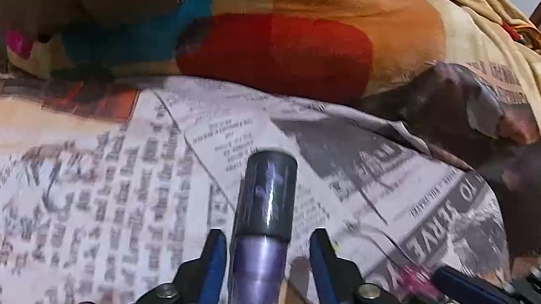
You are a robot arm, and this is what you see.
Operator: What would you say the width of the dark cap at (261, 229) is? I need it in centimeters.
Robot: It measures about 2.5 centimeters.
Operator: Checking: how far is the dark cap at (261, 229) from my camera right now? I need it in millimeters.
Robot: Its depth is about 116 millimeters.
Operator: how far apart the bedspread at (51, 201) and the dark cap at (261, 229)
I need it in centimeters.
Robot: ~11.4 centimeters
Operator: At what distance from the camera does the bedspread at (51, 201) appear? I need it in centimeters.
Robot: Maybe 11.9 centimeters.
